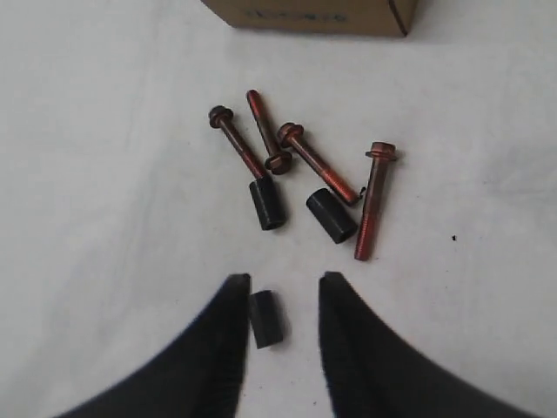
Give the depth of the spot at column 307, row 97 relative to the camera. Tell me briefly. Depth: 288 mm.
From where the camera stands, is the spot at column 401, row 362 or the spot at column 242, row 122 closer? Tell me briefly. The spot at column 401, row 362, by the look of it.
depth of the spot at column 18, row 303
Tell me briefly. That's 388 mm.
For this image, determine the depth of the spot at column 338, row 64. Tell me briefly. I'd estimate 282 mm.
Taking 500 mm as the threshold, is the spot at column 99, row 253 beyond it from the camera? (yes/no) no
